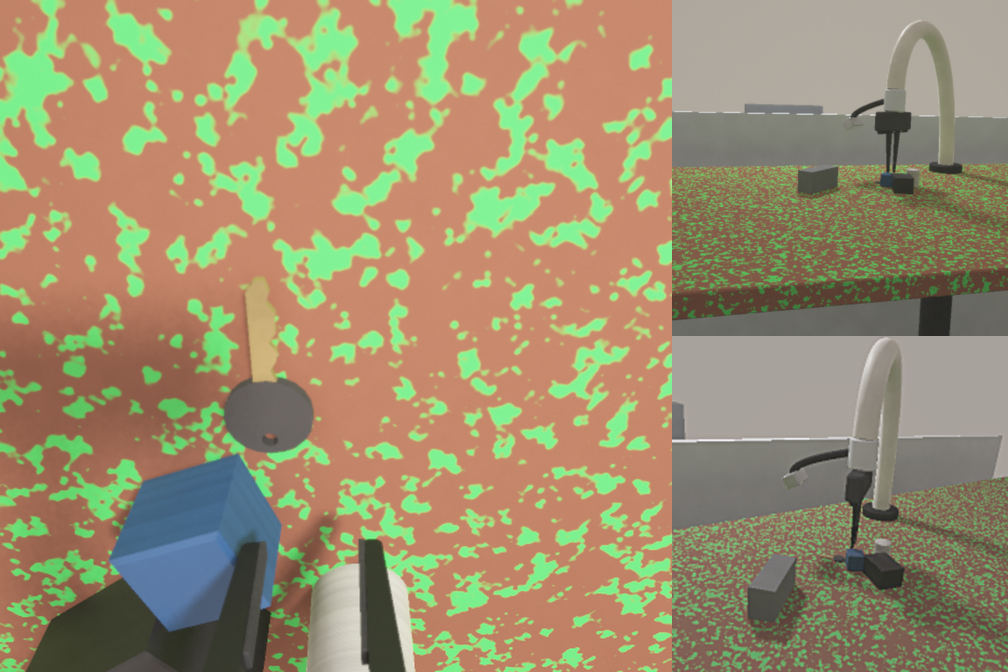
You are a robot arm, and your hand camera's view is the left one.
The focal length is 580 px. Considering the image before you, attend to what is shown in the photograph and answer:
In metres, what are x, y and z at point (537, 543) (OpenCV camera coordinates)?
(0.060, 0.061, 0.170)

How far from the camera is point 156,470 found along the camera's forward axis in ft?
0.522

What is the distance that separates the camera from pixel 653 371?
0.139 meters

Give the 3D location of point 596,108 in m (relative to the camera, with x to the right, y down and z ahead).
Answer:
(0.050, -0.044, 0.110)

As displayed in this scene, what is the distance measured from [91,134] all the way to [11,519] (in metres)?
0.115

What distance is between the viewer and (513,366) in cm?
14.0

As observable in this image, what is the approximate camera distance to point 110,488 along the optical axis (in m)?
0.163

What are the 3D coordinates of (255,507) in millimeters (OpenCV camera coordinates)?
(-21, 45, 154)

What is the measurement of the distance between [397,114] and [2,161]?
79mm

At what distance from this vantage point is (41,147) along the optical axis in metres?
0.117

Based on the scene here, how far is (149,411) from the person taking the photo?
0.489 ft

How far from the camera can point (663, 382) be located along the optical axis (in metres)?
0.141

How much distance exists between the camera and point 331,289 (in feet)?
0.429

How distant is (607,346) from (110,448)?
128 mm

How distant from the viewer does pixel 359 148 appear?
11.5 cm
